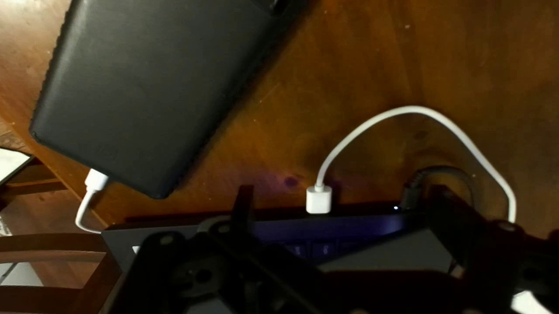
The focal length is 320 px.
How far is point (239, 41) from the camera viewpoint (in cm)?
14.0

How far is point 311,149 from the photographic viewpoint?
0.600ft

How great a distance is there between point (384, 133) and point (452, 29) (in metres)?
0.059

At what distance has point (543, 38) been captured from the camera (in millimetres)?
149

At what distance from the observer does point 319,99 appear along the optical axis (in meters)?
0.166

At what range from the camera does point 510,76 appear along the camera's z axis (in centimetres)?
15.9

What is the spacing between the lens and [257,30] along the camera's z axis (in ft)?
0.448

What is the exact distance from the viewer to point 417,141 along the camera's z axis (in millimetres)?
180

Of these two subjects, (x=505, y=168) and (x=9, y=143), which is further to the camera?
(x=9, y=143)

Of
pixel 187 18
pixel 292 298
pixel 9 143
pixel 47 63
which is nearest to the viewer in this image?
pixel 292 298

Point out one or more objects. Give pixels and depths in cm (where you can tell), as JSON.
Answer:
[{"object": "white cable", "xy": [412, 110]}, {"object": "black leather-like case", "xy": [144, 87], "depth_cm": 15.2}, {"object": "dark plug", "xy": [410, 196], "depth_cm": 19.0}, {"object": "black laptop", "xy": [345, 227], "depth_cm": 19.7}]

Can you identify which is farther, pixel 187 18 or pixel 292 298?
pixel 187 18

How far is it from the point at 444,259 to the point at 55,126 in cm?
23.5

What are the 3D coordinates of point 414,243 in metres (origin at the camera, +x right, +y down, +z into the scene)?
(0.078, 0.049, 0.189)

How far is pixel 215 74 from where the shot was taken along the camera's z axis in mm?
148

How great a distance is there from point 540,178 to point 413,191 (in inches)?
3.12

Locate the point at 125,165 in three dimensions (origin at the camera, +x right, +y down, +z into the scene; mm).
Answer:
(-85, 3, 176)

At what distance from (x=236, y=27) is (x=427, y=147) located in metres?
0.122
